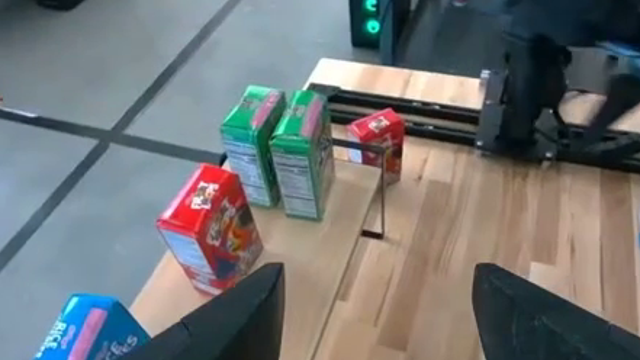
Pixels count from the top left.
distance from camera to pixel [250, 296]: 85 mm
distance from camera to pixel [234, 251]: 448 mm
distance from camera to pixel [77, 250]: 1778 mm
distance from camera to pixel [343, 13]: 2760 mm
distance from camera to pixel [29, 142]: 2233 mm
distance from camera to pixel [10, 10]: 3137 mm
